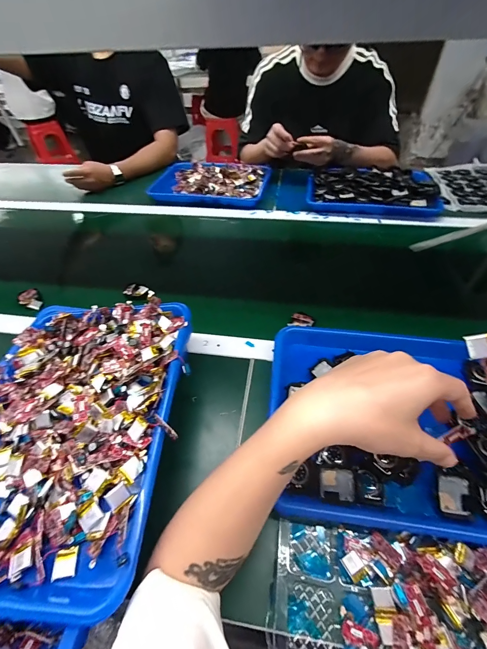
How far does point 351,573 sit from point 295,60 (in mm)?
1182

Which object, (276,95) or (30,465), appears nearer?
(30,465)

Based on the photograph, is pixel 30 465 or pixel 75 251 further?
pixel 75 251

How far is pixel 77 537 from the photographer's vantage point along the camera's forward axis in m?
0.27

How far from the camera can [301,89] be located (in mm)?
920

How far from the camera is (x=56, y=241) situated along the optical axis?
1241mm

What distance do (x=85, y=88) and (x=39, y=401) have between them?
3.805 ft

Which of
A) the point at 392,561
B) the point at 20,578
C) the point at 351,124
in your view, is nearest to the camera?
the point at 20,578

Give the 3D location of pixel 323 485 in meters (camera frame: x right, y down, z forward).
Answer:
(0.090, 0.179, 0.328)

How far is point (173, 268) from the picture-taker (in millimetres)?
1546

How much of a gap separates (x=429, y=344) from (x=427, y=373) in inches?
9.05

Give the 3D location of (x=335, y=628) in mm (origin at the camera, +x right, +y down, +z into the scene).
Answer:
(85, 280, 271)

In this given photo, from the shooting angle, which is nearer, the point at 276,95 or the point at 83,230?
the point at 276,95

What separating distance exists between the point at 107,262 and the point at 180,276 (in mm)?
355

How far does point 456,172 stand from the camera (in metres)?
0.81

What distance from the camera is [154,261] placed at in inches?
59.26

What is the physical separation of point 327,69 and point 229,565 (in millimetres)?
1082

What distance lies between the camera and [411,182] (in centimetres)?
74.9

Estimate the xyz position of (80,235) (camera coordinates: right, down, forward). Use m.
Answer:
(-0.712, -0.391, 1.286)

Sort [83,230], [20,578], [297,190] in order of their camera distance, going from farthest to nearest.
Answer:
[83,230] > [297,190] > [20,578]

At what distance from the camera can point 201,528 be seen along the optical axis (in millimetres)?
225

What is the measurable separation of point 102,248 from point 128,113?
1.884ft

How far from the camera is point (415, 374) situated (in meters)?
0.21
